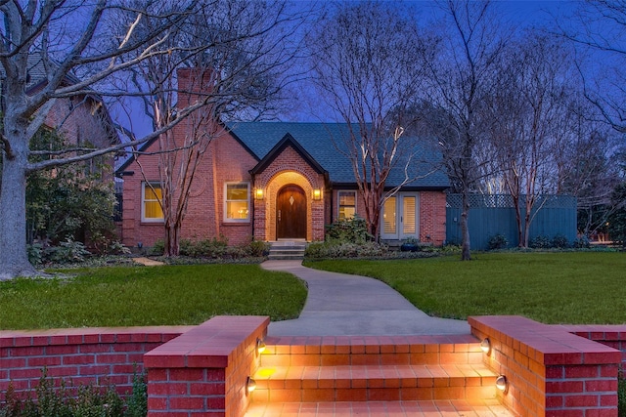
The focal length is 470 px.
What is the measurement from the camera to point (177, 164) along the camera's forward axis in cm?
1756

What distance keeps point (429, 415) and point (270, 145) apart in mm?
17860

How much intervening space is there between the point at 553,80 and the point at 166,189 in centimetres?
1541

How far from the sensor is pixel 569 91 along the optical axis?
1873 centimetres

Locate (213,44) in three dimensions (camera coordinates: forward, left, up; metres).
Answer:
(8.87, 1.88, 3.10)

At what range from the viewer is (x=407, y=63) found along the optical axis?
622 inches

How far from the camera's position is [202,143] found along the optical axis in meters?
16.1

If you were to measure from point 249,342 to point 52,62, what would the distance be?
10.1 metres

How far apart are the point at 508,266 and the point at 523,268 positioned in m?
0.52

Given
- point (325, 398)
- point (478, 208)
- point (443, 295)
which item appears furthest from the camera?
point (478, 208)

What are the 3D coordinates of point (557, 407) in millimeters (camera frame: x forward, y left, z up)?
(3076, -1599, -1308)

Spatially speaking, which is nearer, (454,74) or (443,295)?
(443,295)

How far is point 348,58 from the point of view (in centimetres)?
1623

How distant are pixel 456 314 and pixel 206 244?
1151cm

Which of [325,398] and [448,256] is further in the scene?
[448,256]

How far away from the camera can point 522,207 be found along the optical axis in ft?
66.9

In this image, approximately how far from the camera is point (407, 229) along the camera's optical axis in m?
19.4

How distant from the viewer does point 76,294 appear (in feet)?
22.6

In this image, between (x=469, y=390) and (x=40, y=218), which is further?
(x=40, y=218)

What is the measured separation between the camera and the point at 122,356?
12.9ft

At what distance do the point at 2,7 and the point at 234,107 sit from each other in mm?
7152

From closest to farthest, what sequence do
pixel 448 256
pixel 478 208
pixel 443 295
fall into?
pixel 443 295 → pixel 448 256 → pixel 478 208

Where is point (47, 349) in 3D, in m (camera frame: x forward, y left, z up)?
(3.82, 2.16, -1.15)
